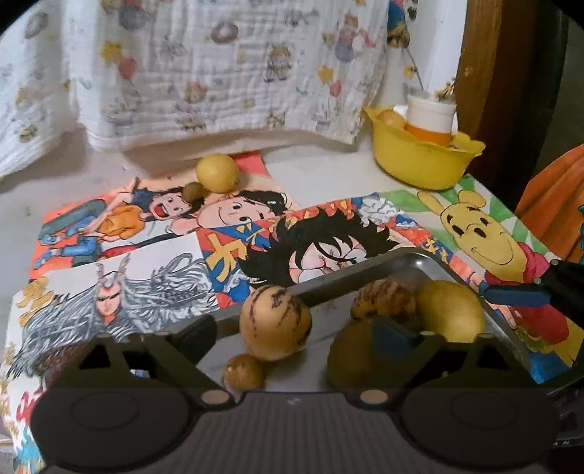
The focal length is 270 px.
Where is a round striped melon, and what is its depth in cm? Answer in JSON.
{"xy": [276, 323], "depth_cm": 17.1}
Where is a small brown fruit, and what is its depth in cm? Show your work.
Position in the image: (193, 191)
Opposite edges: (181, 198), (203, 186)
Span in pixels = √((203 - 181)² + (198 - 186)²) = 25 px
Actual span ≈ 3.3 cm
Depth = focal length × actual span / span in pixels = 270 × 3.3 / 25 = 35.6 cm
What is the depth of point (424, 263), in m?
0.28
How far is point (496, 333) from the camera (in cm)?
20.3
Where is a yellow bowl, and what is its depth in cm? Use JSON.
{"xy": [420, 160], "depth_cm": 36.1}
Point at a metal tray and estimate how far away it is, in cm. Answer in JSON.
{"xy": [365, 270], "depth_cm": 26.1}
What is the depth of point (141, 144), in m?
0.27
